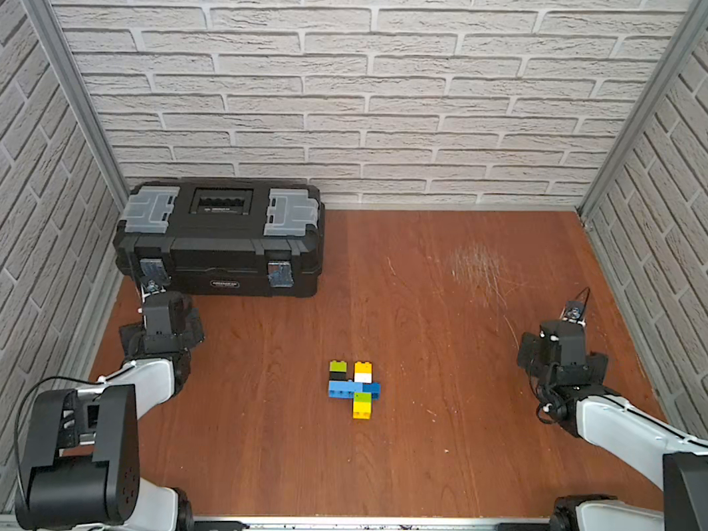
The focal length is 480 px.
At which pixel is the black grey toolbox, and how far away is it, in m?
(174, 237), 0.921 m
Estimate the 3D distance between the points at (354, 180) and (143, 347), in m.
0.674
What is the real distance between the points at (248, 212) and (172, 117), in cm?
30.5
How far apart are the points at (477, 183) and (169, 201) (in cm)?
74.5
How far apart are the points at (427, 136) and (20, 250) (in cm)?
85.7
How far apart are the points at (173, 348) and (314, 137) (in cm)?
60.3
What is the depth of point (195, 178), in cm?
120.7
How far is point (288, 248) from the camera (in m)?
0.924
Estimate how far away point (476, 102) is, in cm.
104.4
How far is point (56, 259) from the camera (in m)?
0.957
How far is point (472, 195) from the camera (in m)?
1.252
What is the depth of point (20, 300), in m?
0.848
